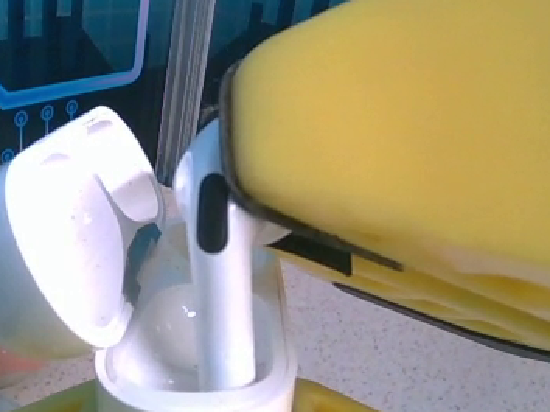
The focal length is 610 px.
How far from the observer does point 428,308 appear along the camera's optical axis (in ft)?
0.313

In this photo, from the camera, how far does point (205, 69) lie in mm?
806

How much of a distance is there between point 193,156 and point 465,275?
0.093 feet

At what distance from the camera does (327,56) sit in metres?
0.054

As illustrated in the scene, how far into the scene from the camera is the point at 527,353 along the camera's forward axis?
0.109 m

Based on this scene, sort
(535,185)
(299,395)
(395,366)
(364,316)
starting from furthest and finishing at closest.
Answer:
(364,316), (395,366), (299,395), (535,185)

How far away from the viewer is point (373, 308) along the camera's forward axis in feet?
2.127

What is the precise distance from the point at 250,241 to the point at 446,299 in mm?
32

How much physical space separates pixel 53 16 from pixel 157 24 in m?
0.174

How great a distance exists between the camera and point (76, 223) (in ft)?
0.201

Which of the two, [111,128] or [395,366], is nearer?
[111,128]

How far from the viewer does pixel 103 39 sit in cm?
67.5

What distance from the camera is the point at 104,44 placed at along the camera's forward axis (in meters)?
0.681

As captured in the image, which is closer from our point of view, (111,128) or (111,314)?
(111,314)

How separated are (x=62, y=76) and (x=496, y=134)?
658 millimetres

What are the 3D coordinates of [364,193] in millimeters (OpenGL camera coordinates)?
(7, 1, -53)

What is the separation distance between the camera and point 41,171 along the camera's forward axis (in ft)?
0.194

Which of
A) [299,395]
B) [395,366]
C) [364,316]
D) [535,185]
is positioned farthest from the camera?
[364,316]

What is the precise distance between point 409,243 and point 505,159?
0.010 meters

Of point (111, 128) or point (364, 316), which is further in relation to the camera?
point (364, 316)

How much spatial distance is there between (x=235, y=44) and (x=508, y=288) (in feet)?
2.472

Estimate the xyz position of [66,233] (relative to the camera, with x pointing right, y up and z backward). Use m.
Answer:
(-0.021, -0.003, -0.058)

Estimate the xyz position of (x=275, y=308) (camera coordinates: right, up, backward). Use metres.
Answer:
(0.000, -0.012, -0.070)
